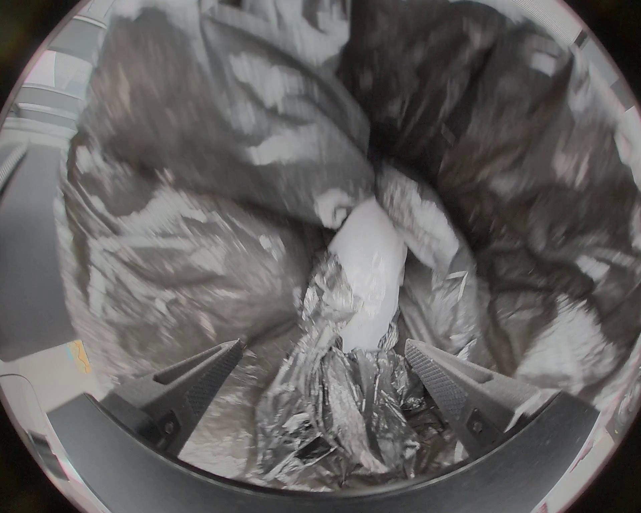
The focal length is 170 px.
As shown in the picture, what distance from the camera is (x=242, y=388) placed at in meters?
0.10
